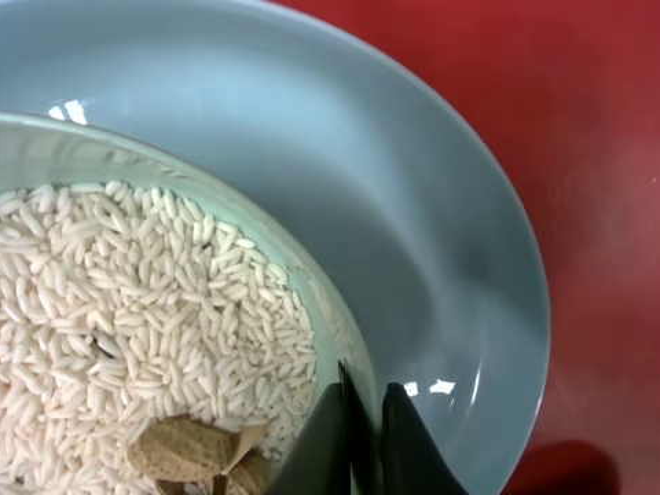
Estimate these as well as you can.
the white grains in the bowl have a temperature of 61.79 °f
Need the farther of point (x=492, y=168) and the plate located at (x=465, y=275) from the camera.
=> The plate located at (x=465, y=275)
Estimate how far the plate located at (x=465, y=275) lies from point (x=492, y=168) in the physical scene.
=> 3.5 cm
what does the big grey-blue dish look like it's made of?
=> glossy ceramic or plastic
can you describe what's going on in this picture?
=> a pale green bowl of white grains that look like rice sits over a larger grey-blue dish on a red surface. a few brown, dry-looking pieces lie on the grains near the bottom. the dark tips of a gripper reach in at the bottom edge, right by the rim of the bowl.
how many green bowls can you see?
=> just one
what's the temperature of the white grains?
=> 61.79 °f
